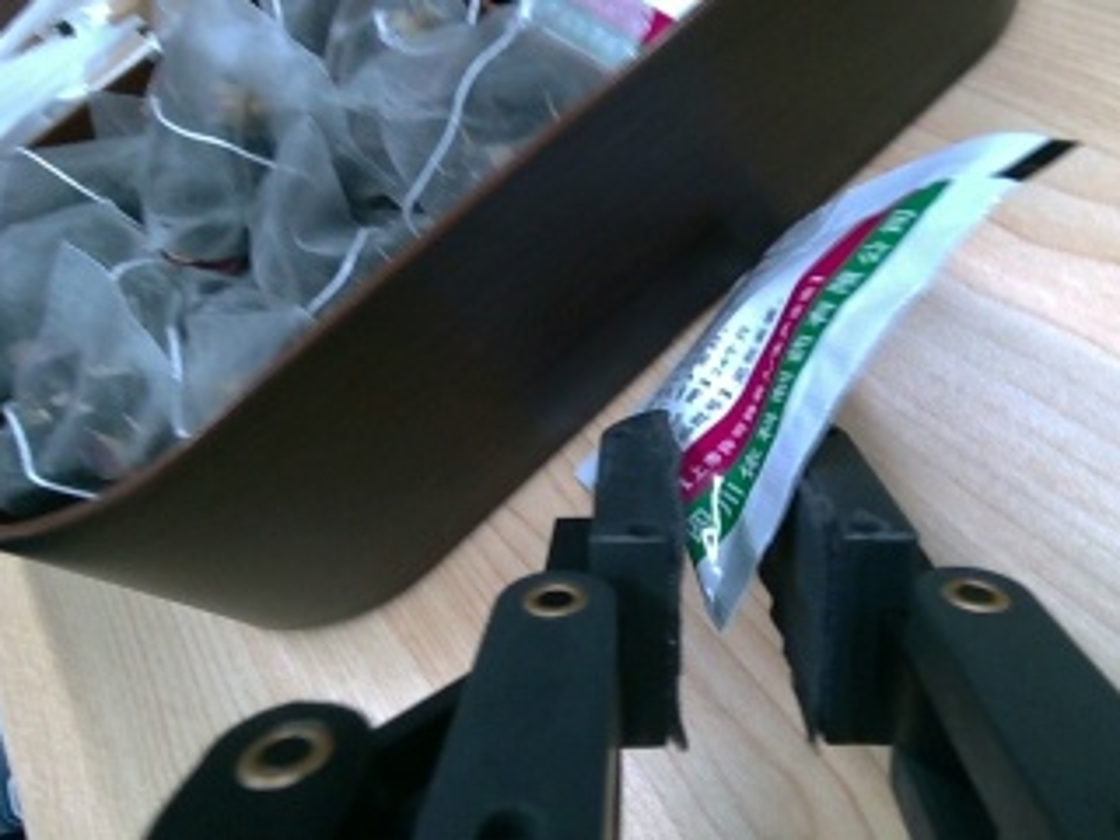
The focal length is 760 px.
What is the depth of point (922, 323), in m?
0.151
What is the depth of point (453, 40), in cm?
14.2
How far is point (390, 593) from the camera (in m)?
0.153
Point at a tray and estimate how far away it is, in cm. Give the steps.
Pixel: (491, 369)
Edge pixels: (34, 559), (925, 110)
Size in pixels = √((925 - 34)² + (559 - 110)²) = 998 px
True size ≈ 18.7 cm
Distance = focal length × true size / size in pixels = 760 × 18.7 / 998 = 14.2 cm
